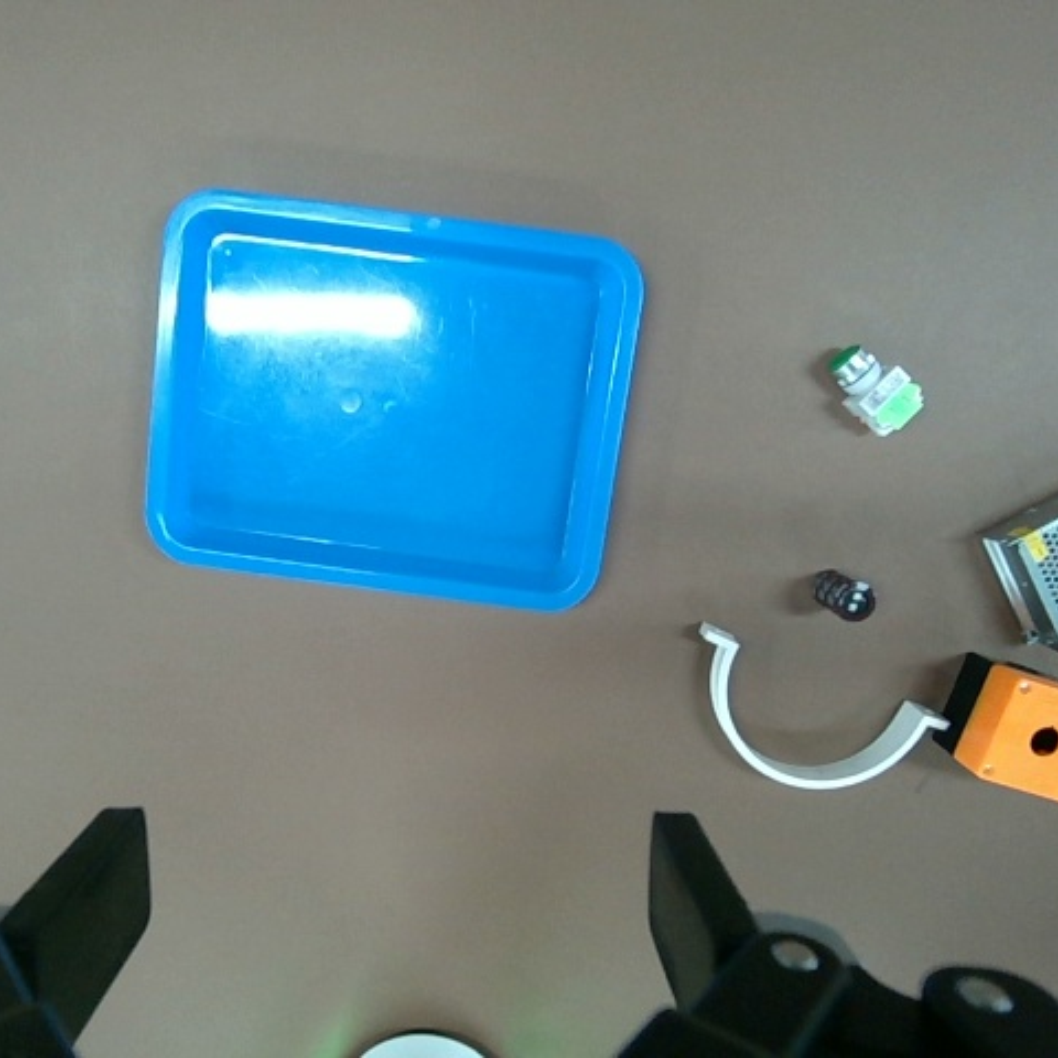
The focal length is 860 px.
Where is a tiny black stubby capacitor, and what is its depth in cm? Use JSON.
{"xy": [849, 596], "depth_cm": 60.0}
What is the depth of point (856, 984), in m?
0.102
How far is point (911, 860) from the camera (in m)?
0.679
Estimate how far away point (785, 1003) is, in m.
0.096
